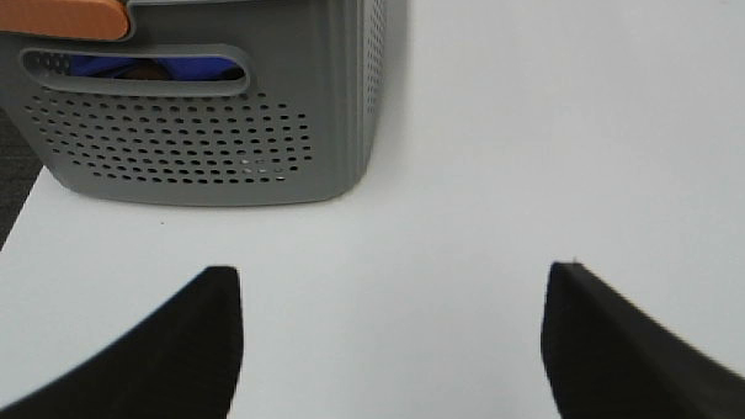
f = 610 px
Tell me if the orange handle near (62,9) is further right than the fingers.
Nope.
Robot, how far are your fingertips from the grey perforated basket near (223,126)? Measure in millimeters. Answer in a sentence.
I'd put it at 271 mm.
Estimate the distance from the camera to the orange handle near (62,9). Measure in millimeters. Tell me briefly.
Estimated at 289 mm.
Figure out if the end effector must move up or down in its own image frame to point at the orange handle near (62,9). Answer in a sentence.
That's a move up.
